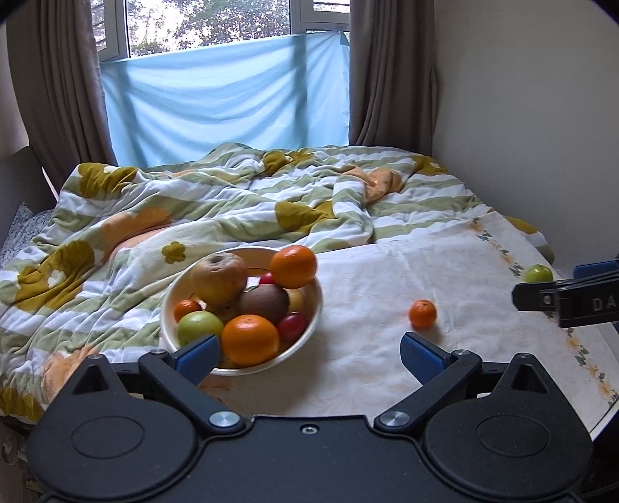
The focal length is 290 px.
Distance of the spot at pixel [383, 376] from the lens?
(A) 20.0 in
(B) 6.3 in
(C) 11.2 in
(C) 11.2 in
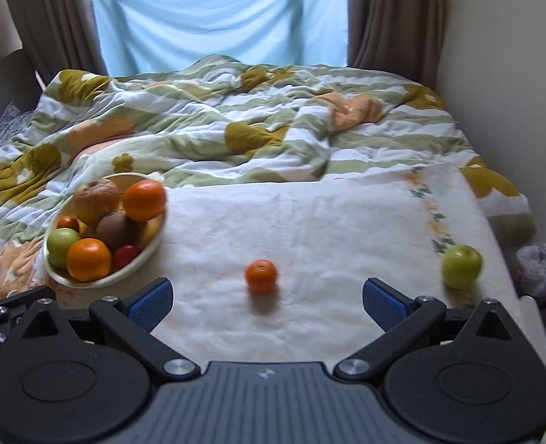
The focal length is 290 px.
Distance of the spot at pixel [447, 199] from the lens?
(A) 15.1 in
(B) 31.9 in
(A) 15.1 in
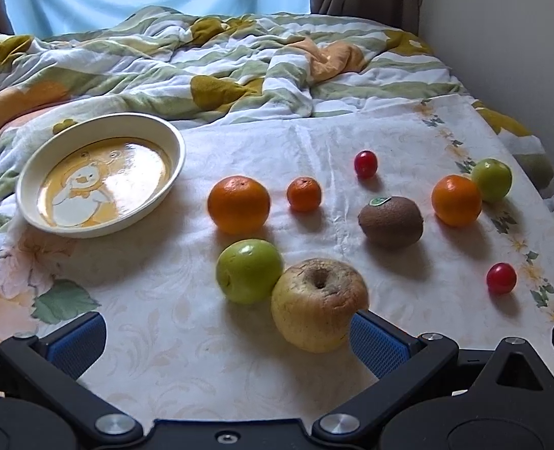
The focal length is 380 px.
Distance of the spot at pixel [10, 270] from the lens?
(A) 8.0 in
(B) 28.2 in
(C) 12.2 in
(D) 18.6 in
(C) 12.2 in
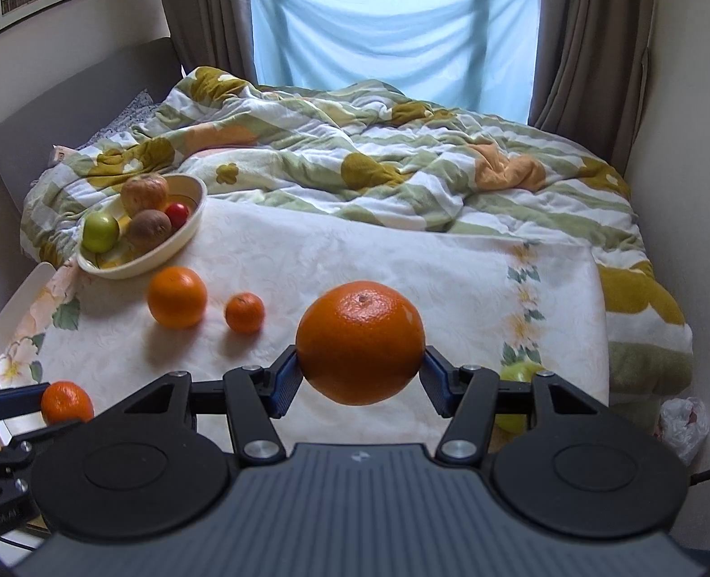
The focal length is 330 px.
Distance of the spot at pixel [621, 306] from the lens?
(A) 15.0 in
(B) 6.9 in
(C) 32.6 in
(A) 15.0 in
